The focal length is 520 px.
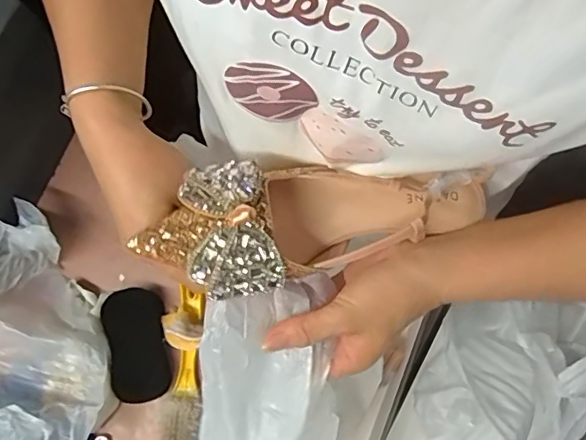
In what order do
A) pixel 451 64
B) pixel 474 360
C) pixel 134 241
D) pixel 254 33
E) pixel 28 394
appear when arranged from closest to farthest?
pixel 451 64 → pixel 254 33 → pixel 134 241 → pixel 474 360 → pixel 28 394

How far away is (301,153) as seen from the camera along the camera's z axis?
1.195 ft

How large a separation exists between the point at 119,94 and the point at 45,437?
1.197 feet

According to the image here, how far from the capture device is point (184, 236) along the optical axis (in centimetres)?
31.6

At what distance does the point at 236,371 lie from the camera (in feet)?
1.154

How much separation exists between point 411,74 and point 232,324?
191 millimetres

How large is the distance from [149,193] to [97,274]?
35.3 centimetres

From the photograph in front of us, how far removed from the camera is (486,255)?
34.0 cm

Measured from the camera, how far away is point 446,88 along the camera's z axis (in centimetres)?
24.6

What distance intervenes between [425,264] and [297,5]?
7.28 inches

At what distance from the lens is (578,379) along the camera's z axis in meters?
0.481

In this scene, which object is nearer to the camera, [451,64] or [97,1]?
[451,64]

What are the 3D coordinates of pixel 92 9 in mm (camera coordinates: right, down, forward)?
(-131, -138, 352)

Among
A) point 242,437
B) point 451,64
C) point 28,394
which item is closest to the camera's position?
point 451,64

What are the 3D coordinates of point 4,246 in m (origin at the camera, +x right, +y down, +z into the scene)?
(-0.315, 0.029, 0.586)

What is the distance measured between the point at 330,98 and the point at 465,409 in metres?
0.384

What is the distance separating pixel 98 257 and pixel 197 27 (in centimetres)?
43.4

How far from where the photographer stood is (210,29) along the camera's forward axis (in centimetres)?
27.4

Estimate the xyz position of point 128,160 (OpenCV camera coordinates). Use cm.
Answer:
(-10.3, -3.7, 33.5)

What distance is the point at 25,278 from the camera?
0.618 metres

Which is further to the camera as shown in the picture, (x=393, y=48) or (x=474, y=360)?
(x=474, y=360)

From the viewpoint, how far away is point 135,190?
1.093 ft
